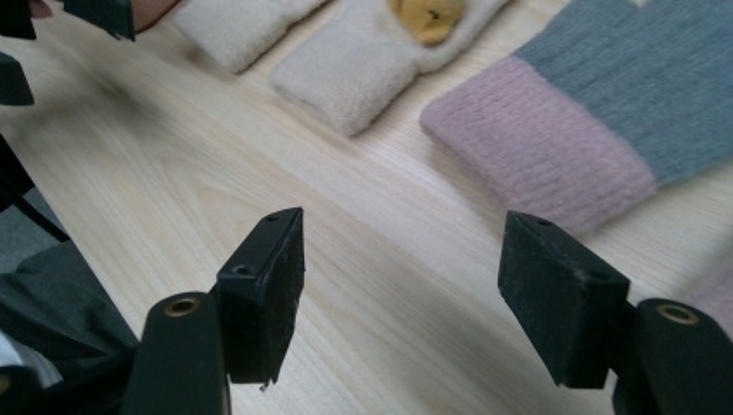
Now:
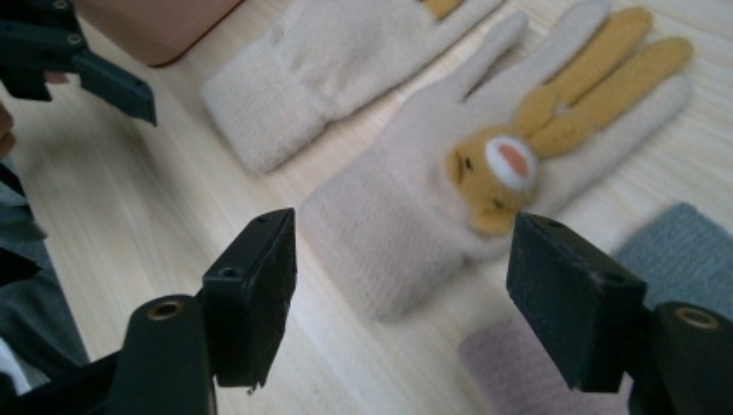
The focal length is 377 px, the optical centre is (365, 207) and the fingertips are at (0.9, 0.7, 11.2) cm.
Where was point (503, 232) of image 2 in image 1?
[444, 38]
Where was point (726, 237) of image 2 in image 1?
out of view
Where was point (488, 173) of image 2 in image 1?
out of view
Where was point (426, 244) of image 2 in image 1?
[381, 61]
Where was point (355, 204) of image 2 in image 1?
[318, 55]
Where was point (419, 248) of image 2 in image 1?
[375, 63]
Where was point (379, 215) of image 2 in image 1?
[338, 56]
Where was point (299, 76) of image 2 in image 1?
out of view
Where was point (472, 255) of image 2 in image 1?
[422, 65]
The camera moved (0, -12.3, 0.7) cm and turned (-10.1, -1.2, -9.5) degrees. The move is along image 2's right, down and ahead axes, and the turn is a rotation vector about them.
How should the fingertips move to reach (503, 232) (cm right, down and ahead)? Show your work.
In image 1: (444, 38)
Lens distortion: small
Corrected for the turn = (444, 38) rotated by (10.1, 1.2, 9.5) degrees = (496, -32)
Shift in y = -32 - 232 = -264 px
Pixels from centre = -32 - 207 = -239 px
Depth = (focal length * move down - pixels from centre * move ahead) / shift = (377 * (-12.3) - (-239) * 0.7) / (-264) = (-4637.1 - (-167.3)) / (-264) = -4469.8 / (-264) = 16.9 cm
Right of the camera = (x - centre x) * depth / focal length = (503 - 365) * 16.9 / 377 = 6.2 cm
Down from the camera = (y - centre y) * depth / focal length = (232 - 207) * 16.9 / 377 = 1.1 cm
Offset = (right, down, depth) - fingertips = (6.2, 1.1, 16.9) - (0.9, 0.7, 11.2) = (5.3, 0.4, 5.7) cm
Between the fingers? no
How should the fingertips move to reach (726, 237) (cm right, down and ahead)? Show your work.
In image 1: out of view, so can't triangulate
Estimated depth ~ 14.8 cm
Right of the camera = (x - centre x) * depth / focal length = (726 - 365) * 14.8 / 377 = 14.2 cm
Down from the camera = (y - centre y) * depth / focal length = (237 - 207) * 14.8 / 377 = 1.2 cm
Offset = (right, down, depth) - fingertips = (14.2, 1.2, 14.8) - (0.9, 0.7, 11.2) = (13.3, 0.5, 3.6) cm
Between the fingers? no
